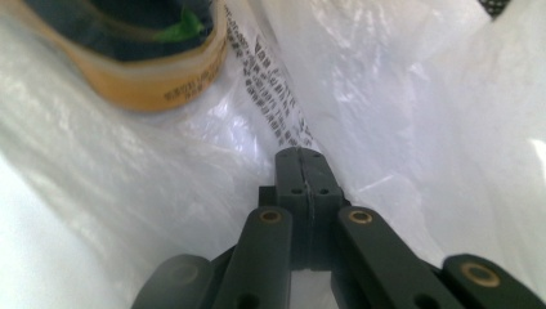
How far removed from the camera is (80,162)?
3.63 inches

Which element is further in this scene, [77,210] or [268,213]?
[77,210]

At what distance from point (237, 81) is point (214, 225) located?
0.054m

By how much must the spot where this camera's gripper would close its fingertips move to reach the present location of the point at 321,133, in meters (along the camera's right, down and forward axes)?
(0.014, -0.016, 0.019)

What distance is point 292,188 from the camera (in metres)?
0.080

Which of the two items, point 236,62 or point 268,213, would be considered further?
point 236,62

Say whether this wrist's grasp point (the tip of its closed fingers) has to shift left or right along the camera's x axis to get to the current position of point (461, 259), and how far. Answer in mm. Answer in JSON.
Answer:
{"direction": "right", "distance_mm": 30}

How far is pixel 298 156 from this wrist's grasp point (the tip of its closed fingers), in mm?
15

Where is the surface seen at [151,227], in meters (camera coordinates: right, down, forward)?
(-0.042, 0.025, 0.096)

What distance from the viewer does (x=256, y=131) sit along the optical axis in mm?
109

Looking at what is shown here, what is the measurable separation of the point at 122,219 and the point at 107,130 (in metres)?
0.031

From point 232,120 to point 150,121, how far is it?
0.096 feet

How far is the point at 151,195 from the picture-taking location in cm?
9.6

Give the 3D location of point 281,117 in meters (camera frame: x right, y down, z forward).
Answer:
(0.003, -0.014, 0.108)

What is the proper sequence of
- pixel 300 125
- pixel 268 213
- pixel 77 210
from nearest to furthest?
1. pixel 268 213
2. pixel 77 210
3. pixel 300 125

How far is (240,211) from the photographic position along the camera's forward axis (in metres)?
0.103

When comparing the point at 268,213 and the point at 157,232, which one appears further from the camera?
the point at 157,232

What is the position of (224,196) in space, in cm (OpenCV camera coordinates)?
(-1.7, 1.5, 10.2)

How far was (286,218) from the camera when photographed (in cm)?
6.8

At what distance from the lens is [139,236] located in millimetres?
95

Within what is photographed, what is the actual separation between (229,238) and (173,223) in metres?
0.021

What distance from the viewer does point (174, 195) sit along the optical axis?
0.321 ft

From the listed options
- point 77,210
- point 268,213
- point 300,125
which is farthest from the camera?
point 300,125

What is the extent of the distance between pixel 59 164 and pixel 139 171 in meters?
0.025

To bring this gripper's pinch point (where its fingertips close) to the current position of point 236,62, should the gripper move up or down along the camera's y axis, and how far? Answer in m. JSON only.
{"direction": "up", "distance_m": 0.041}

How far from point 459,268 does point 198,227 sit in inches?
3.02

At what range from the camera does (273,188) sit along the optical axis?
86mm
